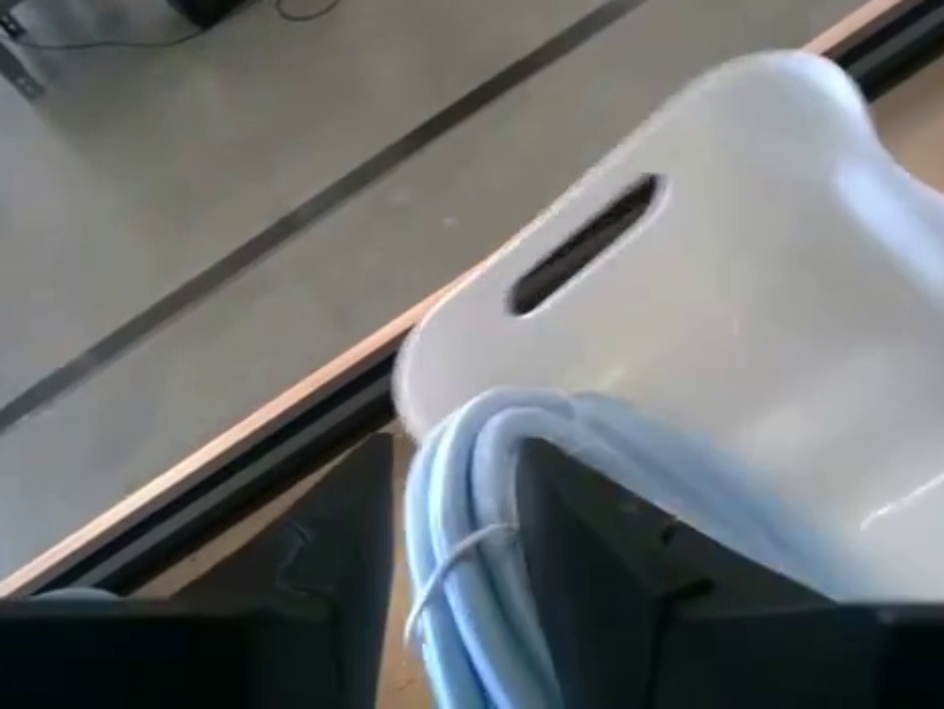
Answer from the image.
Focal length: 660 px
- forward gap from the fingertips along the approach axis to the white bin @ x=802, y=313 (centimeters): 11
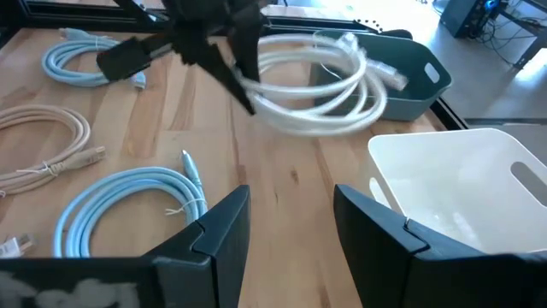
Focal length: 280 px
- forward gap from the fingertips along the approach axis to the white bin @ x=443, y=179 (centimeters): 24
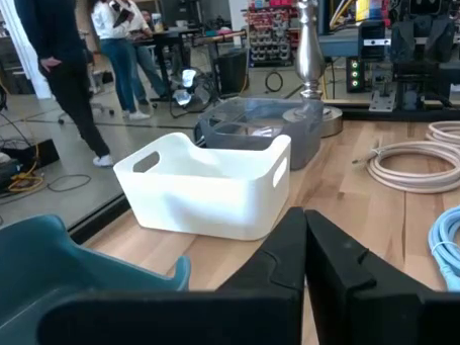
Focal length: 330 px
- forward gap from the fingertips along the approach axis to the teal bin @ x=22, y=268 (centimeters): 14
